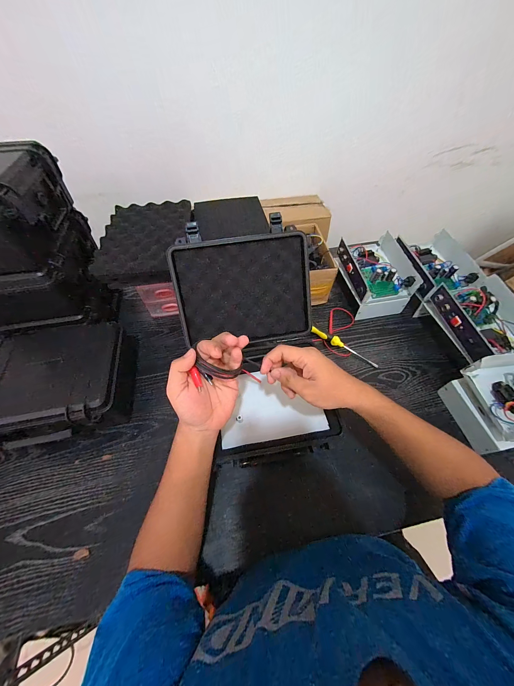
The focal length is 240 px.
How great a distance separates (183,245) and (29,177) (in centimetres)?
29.1

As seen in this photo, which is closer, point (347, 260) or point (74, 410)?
point (74, 410)

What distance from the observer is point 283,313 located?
0.54 m

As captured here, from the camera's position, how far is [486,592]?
0.823ft

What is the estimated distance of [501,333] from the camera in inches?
21.29

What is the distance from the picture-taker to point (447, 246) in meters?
0.70

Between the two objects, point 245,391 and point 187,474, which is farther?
point 245,391

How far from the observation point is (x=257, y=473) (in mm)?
490

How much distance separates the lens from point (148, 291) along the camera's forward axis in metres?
0.67

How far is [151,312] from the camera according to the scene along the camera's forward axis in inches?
27.80

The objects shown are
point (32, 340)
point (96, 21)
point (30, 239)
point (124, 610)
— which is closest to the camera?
point (124, 610)

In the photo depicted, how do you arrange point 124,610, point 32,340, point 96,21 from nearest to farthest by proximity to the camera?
point 124,610
point 32,340
point 96,21

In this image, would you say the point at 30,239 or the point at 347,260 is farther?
the point at 347,260

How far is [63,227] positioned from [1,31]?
49.4 centimetres

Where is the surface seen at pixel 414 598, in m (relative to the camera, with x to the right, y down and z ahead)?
(0.163, 0.265, 0.253)

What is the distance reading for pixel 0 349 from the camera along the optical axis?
0.52 metres

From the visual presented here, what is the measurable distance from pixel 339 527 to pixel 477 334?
484 mm

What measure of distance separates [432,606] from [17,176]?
0.81m

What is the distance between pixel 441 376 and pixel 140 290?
80.4 centimetres

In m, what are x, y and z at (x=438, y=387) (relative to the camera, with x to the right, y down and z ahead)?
(0.430, 0.105, 0.580)

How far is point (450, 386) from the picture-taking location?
53.6 centimetres

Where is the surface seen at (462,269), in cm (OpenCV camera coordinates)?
(57.7, -20.7, 68.4)

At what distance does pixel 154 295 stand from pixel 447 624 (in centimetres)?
76.5
